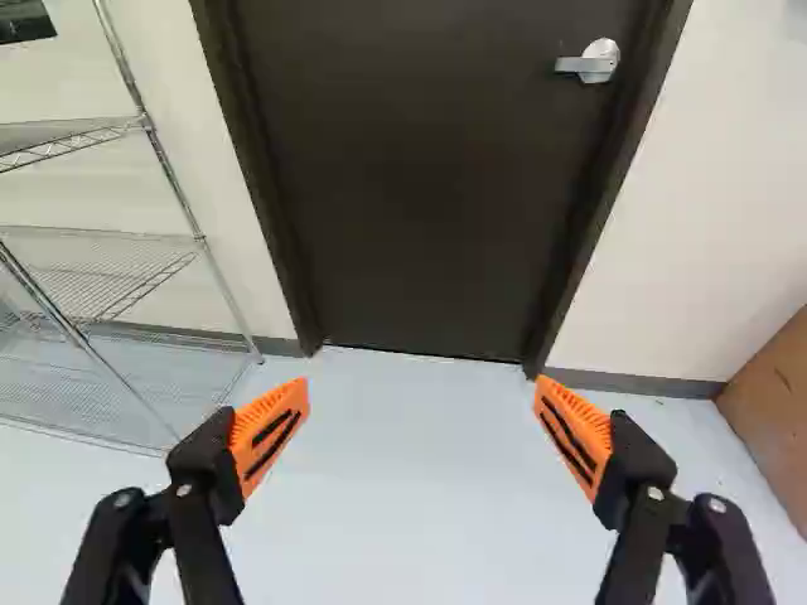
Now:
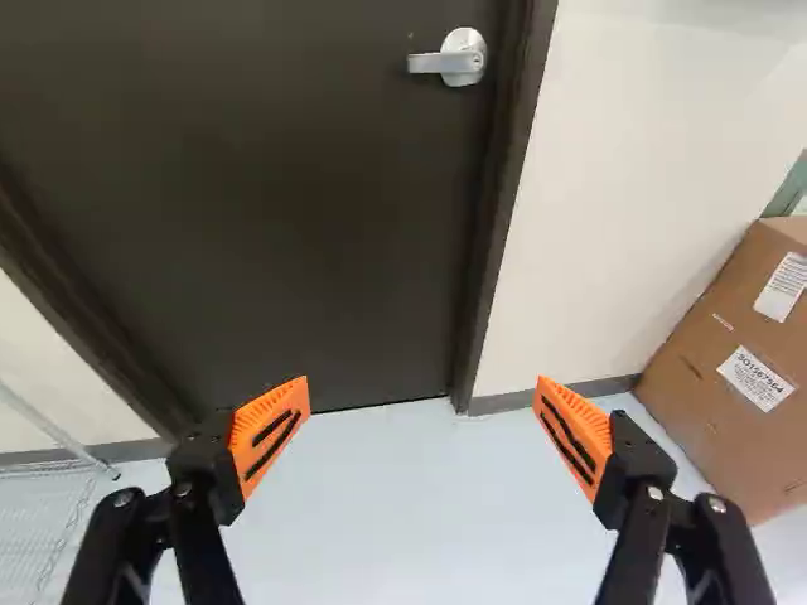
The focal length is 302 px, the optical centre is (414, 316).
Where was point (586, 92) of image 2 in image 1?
[703, 96]
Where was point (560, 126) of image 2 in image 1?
[675, 122]
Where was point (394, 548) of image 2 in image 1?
[457, 461]
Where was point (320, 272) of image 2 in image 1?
[442, 229]
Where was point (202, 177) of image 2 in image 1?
[381, 144]
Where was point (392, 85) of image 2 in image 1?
[535, 82]
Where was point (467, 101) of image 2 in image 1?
[595, 97]
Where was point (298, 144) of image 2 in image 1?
[454, 124]
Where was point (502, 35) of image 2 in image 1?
[634, 47]
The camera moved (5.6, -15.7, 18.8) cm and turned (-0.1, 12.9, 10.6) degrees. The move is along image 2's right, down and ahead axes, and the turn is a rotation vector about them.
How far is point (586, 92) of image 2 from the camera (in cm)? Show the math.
Same point in image 1: (703, 96)
Lens distortion: too large to triangulate
Estimated depth: about 51.9 cm
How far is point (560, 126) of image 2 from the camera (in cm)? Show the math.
Same point in image 1: (675, 122)
Lens distortion: too large to triangulate
Estimated depth: about 54.8 cm
